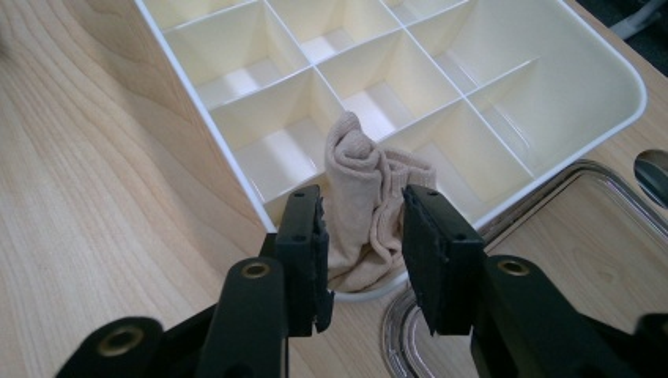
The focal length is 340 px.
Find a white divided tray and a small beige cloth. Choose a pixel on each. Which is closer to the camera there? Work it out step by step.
White divided tray: at (522, 93), depth ≈ 22.1 cm
Small beige cloth: at (369, 170), depth ≈ 13.8 cm
Depths: 13.8 < 22.1
Closer to the camera: small beige cloth
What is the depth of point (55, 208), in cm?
19.4
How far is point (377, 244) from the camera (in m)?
0.149
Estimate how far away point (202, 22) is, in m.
0.191
